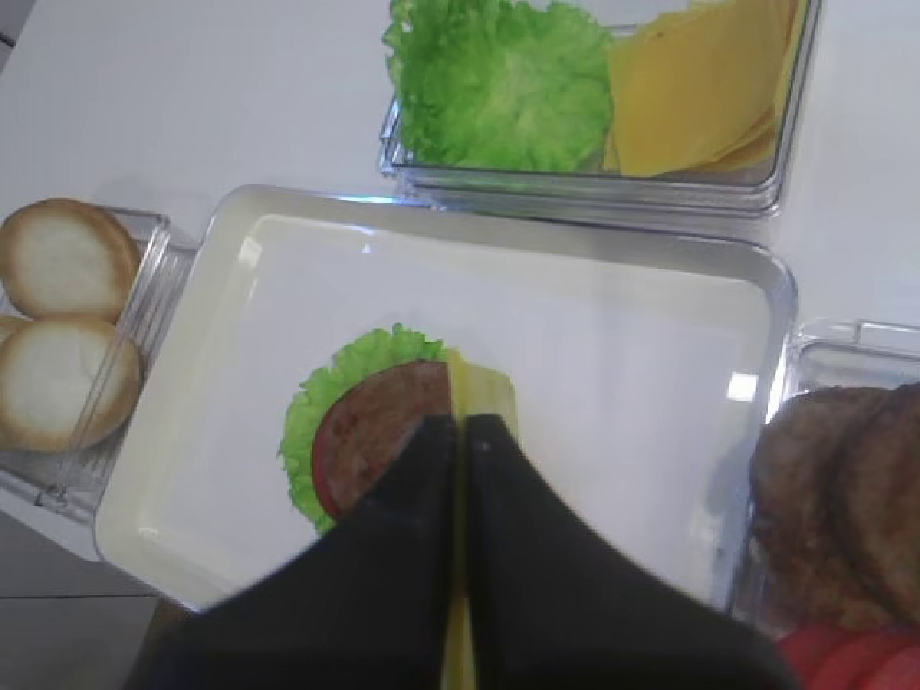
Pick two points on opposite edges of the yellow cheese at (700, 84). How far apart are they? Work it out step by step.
Actual size ≈ 8.0 cm
Opposite edges: (613, 103), (781, 67)
Size in the image = √((781 − 613)² + (103 − 67)²) = 172 px
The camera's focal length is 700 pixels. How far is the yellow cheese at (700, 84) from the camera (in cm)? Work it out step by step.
Distance = focal length × actual size / size in the image = 700 × 8.0 / 172 = 32.6 cm
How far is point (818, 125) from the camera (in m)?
0.344
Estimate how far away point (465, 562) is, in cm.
11.2
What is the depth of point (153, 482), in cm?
45.7
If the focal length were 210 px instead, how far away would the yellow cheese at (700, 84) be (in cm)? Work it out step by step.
Distance = focal length × actual size / size in the image = 210 × 8.0 / 172 = 9.8 cm
